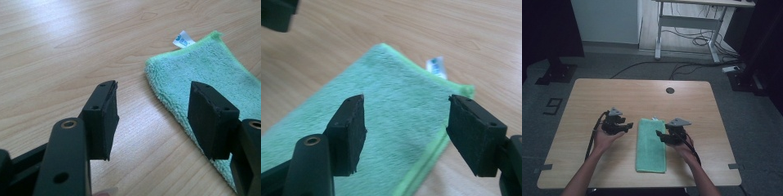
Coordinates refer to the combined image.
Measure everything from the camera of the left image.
sensor-to-white tag located at <183, 39> distance (inches)	9
nearest to cam (pixel <198, 55>|pixel <241, 160>)	pixel <241, 160>
depth to the towel located at <230, 82> (inches)	8
pixel <242, 163> distance from lens (inches)	3
farther one between pixel <77, 51> and pixel <258, 133>	pixel <77, 51>
